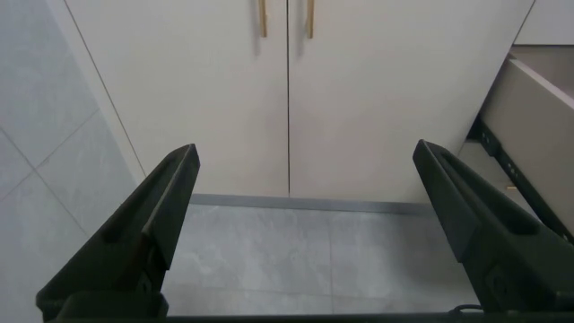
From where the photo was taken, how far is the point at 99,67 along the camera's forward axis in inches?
24.19

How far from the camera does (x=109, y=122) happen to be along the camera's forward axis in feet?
2.328

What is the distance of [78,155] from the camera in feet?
2.066

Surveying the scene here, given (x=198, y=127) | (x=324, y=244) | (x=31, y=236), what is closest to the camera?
(x=31, y=236)

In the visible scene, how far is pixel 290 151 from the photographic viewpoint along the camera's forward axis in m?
0.750

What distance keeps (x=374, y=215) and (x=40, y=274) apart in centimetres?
85.8

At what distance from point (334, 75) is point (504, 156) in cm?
37.7

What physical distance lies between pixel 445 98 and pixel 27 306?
0.915 metres

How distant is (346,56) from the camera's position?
1.881 feet

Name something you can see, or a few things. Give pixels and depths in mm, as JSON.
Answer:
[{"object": "double cabinet doors", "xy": [287, 90], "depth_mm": 631}]

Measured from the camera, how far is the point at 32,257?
0.537 metres

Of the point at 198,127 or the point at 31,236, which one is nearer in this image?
the point at 31,236

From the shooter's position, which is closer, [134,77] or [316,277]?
[134,77]

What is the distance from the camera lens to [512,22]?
1.677 feet

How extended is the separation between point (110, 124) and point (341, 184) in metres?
0.615

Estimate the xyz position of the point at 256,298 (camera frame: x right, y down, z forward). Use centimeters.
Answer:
(-7.9, 35.5, 77.0)

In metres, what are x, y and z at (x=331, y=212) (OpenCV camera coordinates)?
(0.151, 0.160, 0.973)

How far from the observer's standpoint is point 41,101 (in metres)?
0.535
